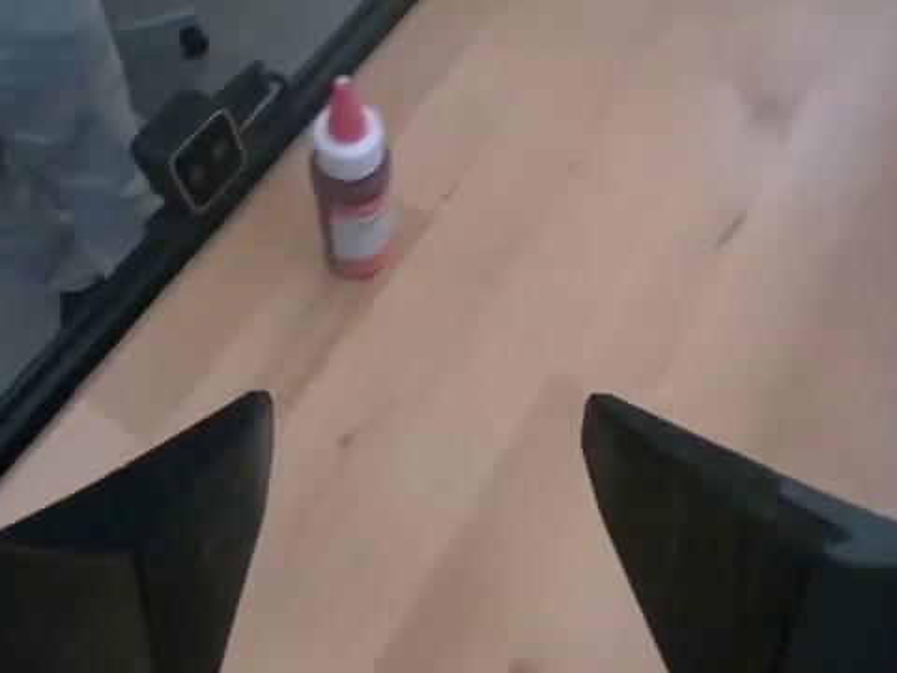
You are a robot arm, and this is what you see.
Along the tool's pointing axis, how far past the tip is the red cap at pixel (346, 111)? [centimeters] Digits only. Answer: 14.1
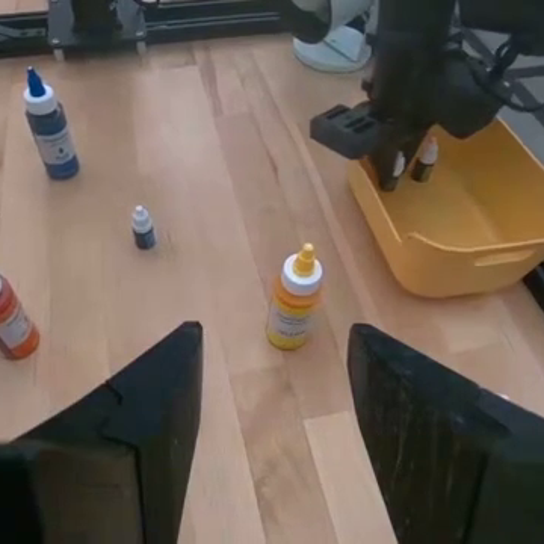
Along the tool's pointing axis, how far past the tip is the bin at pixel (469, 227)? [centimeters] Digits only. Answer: 37.2
